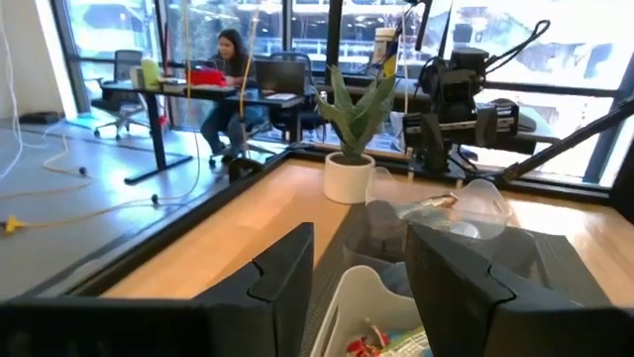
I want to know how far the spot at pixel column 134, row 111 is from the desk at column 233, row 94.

about 7.6 feet

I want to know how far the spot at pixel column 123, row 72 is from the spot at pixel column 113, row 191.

about 6.6 feet

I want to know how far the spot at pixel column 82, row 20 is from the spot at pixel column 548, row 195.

about 16.4 feet

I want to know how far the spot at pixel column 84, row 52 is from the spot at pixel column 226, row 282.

about 16.9 feet

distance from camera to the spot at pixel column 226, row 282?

about 0.2 feet

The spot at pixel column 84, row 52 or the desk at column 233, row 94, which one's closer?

the desk at column 233, row 94

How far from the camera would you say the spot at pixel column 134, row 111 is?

about 12.6 feet

